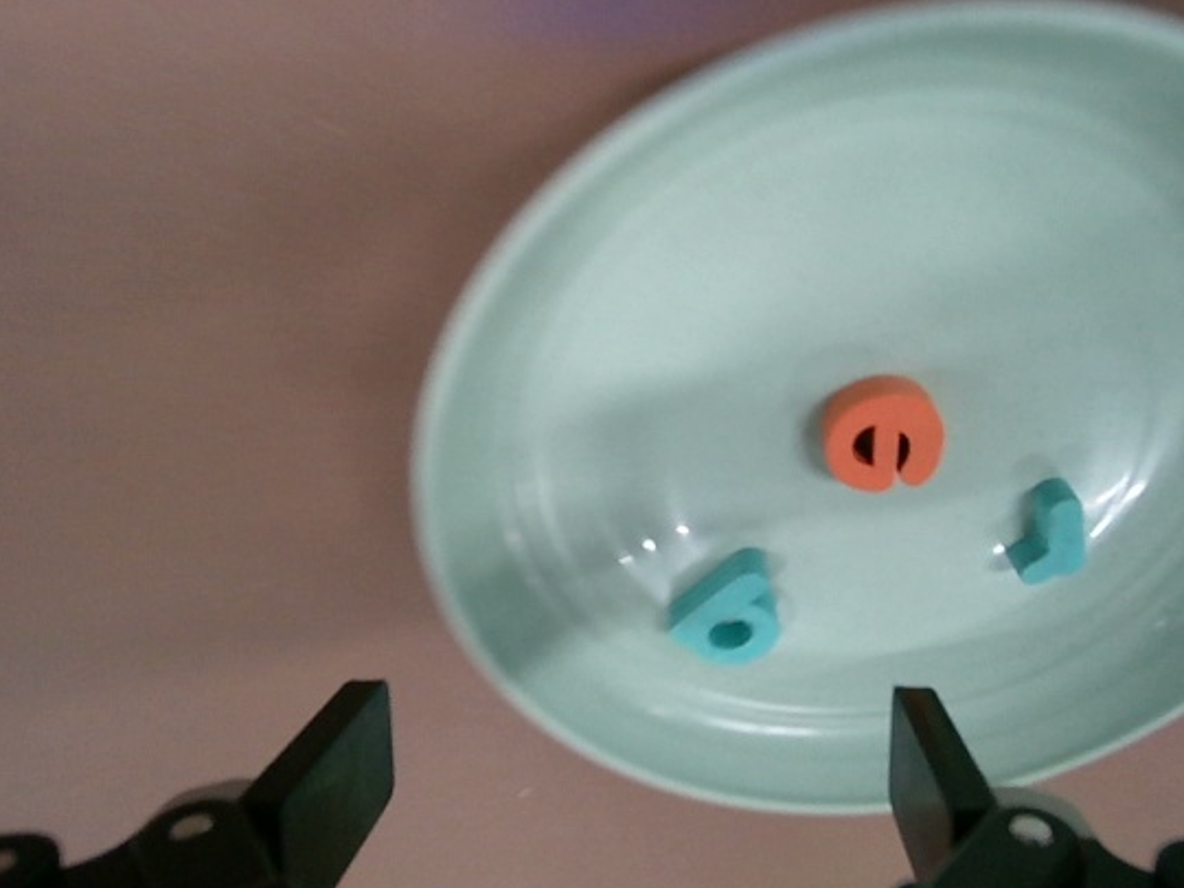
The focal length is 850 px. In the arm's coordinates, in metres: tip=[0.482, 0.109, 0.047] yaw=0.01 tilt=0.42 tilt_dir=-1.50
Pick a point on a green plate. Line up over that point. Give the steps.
Green plate: at (656, 308)
Where the gripper would land: (651, 551)
Gap right in the image: about 0.004 m
Gap up in the image: about 0.064 m
Image right, in the arm's axes = (cos(yaw), sin(yaw)) = (cos(0.01), sin(0.01)) = (1.000, 0.010)
Image up, in the arm's axes = (-sin(yaw), cos(yaw)) = (-0.010, 1.000)
Move = gap right * image right + gap up * image up = 0.004 * (1.000, 0.010) + 0.064 * (-0.010, 1.000) = (0.003, 0.064) m
Goal = tip + move = (0.482, 0.109) + (0.003, 0.064) = (0.485, 0.173) m
Length of the move = sqrt(0.003^2 + 0.064^2) = 0.064 m
Already lined up (within 0.02 m)? 0.064 >= 0.02, so no
